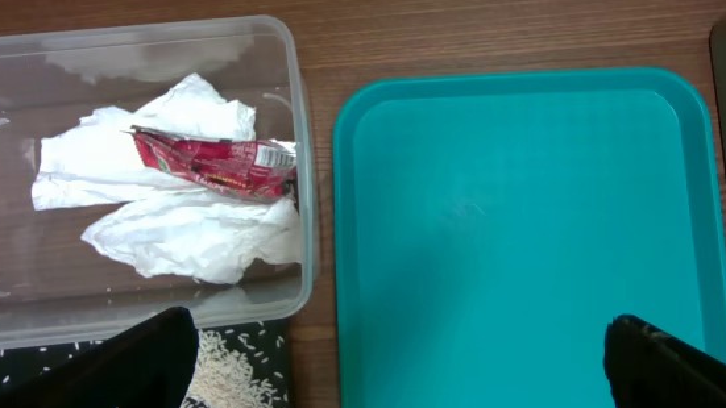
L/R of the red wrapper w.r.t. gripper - left
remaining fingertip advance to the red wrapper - 224 millimeters
